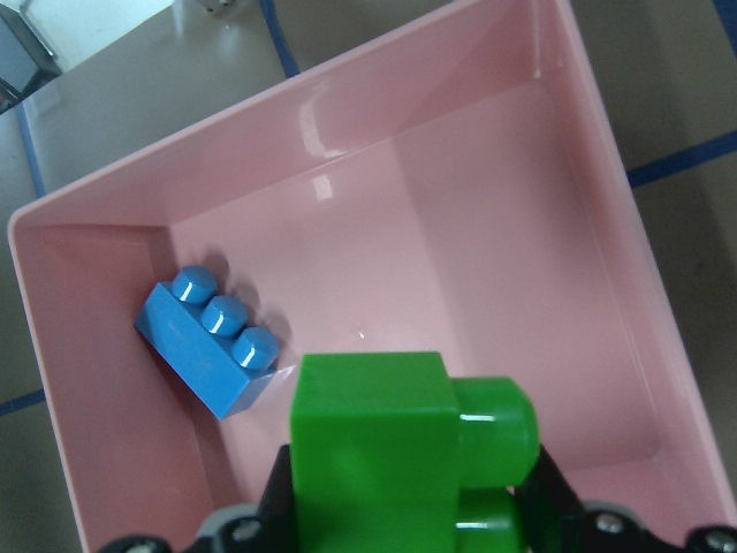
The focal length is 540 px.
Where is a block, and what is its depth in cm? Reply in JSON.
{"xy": [192, 327], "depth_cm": 35.5}
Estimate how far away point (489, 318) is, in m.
0.320
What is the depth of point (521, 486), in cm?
14.5
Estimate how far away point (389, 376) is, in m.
0.131
